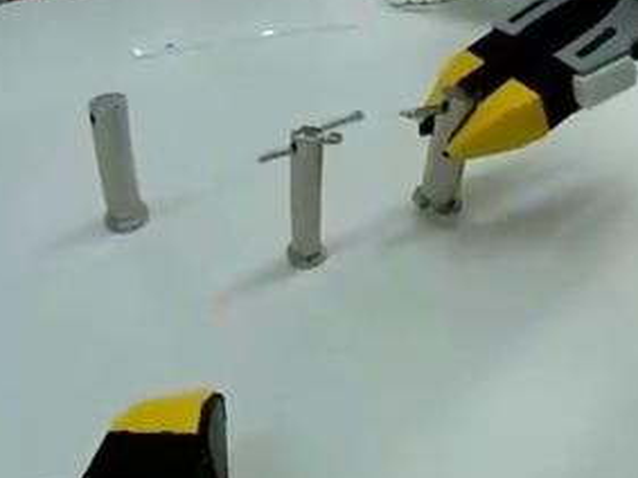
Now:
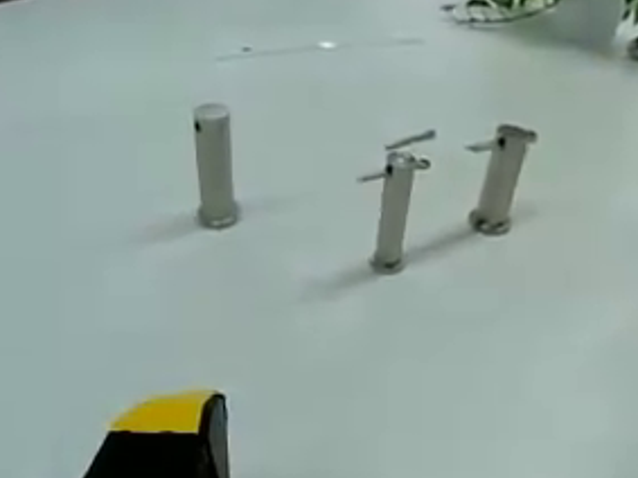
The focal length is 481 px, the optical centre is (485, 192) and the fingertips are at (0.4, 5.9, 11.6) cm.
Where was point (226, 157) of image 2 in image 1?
[126, 152]
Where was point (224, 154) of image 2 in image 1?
[124, 148]
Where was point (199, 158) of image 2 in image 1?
[99, 155]
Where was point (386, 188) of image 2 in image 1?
[293, 168]
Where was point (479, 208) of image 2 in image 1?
[423, 188]
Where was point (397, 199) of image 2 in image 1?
[307, 180]
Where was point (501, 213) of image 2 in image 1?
[448, 191]
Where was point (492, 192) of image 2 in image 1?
[435, 170]
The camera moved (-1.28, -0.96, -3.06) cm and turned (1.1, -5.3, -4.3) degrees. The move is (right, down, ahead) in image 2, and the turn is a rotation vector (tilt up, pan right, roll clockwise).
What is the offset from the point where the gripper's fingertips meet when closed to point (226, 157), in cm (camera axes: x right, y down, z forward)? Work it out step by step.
Same point in image 1: (126, 152)
Lens distortion: too large to triangulate
Depth by eye ~ 22.2 cm
Right of the camera ~ -13.4 cm
Down from the camera ~ -1.8 cm
From the fingertips = (right, down, depth) - fingertips = (-13.4, -1.8, 22.2) - (0.4, 5.9, 11.6) = (-13.8, -7.7, 10.6) cm
Is that point where the fingertips would close? no
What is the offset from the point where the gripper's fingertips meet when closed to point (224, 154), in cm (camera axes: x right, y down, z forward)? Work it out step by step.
Same point in image 1: (124, 148)
Lens distortion: too large to triangulate
Depth by eye ~ 22.0 cm
Right of the camera ~ -13.4 cm
Down from the camera ~ -2.0 cm
From the fingertips = (right, down, depth) - fingertips = (-13.4, -2.0, 22.0) - (0.4, 5.9, 11.6) = (-13.8, -7.9, 10.4) cm
Is that point where the fingertips would close? no
